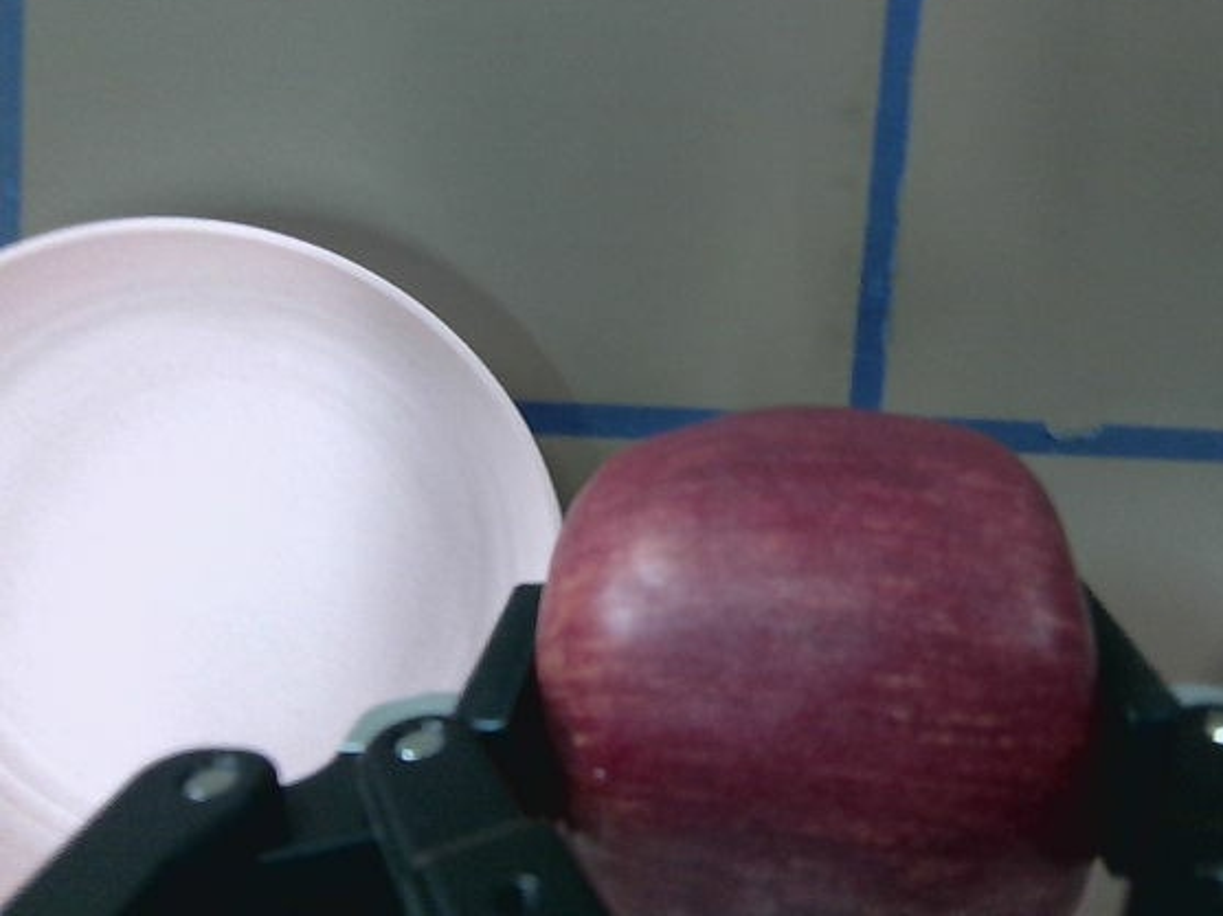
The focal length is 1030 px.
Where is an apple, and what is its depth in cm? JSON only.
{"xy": [817, 668], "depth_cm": 11.1}
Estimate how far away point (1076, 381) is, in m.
0.303
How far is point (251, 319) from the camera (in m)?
0.275
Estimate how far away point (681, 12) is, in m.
0.286
